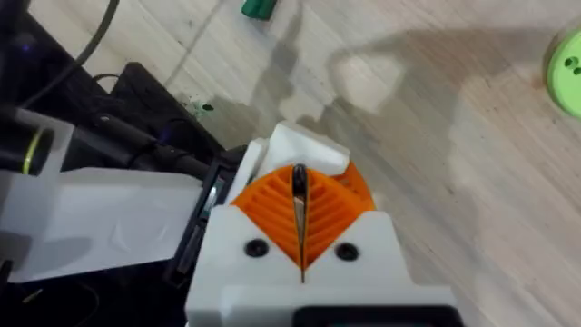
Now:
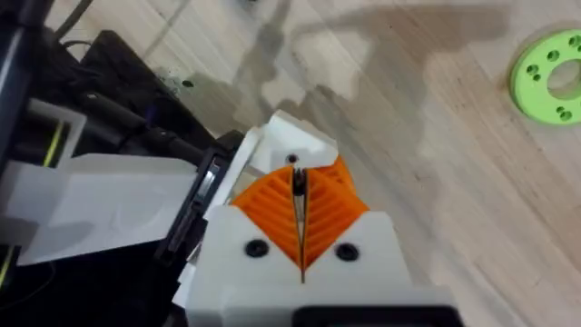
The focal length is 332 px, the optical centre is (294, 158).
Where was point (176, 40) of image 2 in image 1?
[195, 66]
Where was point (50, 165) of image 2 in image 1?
[30, 172]
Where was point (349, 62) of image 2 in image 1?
[367, 72]
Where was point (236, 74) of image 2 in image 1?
[253, 93]
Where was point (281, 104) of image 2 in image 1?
[299, 120]
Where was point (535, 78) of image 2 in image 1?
[575, 72]
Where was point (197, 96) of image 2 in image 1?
[217, 119]
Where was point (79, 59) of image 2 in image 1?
[109, 91]
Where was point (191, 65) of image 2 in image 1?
[209, 89]
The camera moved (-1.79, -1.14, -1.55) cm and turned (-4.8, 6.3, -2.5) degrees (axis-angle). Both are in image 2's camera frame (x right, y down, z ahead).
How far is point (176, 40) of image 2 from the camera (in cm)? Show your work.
Match in image 1: (195, 66)
Lens distortion: small
Without the rotation = (195, 66) rotated by (4.8, -6.3, 2.5) degrees = (155, 25)
Shift in x = 155 − 176 = -21 px
Pixels from centre = 155 − 294 = -139 px
Depth = (focal length × move right − pixels from centre × move ahead) / shift = (332 × (-1.79) − (-139) × (-1.55)) / (-21) = (-594.28 − 215.45) / (-21) = -809.73 / (-21) = 38.6 cm
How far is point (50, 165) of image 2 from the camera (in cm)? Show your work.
Match in image 1: (30, 172)
Lens distortion: small
Without the rotation = (30, 172) rotated by (4.8, -6.3, 2.5) degrees = (-36, 131)
Shift in x = -36 − 50 = -86 px
Pixels from centre = -36 − 294 = -330 px
Depth = (focal length × move right − pixels from centre × move ahead) / shift = (332 × (-1.79) − (-330) × (-1.55)) / (-86) = (-594.28 − 511.5) / (-86) = -1105.78 / (-86) = 12.9 cm
